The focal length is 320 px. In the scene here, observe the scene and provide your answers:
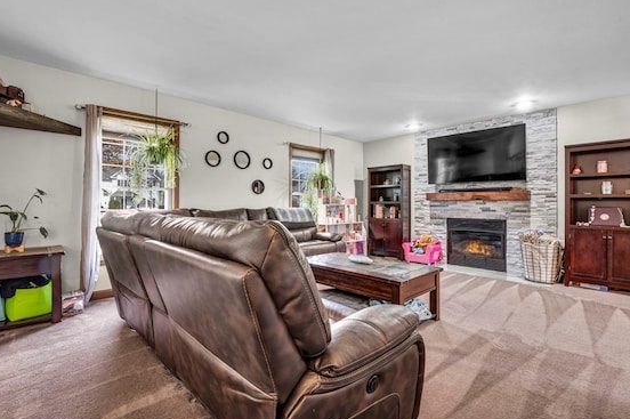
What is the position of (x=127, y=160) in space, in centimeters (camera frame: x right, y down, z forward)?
(-231, -60, 375)

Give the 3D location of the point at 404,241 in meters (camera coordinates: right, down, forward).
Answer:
(1.72, 0.61, 6.18)

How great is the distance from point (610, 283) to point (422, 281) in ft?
9.44

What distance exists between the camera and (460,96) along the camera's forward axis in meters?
4.11

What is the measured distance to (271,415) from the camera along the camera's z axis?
1046 mm

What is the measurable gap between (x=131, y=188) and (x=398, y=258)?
4728mm

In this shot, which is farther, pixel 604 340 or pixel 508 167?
pixel 508 167

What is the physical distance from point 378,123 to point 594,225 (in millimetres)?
3268

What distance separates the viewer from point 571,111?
4.51 m

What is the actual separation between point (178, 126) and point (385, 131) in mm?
3793

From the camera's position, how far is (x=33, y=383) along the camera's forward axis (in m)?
1.87

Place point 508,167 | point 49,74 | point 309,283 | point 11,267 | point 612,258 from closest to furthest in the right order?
point 309,283, point 11,267, point 49,74, point 612,258, point 508,167

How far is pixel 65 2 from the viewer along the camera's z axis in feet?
6.88

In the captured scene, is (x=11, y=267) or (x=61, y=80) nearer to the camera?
(x=11, y=267)

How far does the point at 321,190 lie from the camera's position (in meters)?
5.88

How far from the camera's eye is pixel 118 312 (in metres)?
2.93

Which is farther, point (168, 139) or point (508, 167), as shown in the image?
point (508, 167)

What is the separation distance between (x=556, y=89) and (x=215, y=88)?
409cm

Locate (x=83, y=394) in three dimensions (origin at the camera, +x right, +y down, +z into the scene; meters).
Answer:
(-1.32, 1.06, 1.76)

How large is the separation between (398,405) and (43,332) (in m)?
2.88

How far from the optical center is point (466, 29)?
8.32ft

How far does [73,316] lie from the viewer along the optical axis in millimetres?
2921

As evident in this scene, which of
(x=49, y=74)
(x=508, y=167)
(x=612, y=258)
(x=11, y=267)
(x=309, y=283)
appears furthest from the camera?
(x=508, y=167)
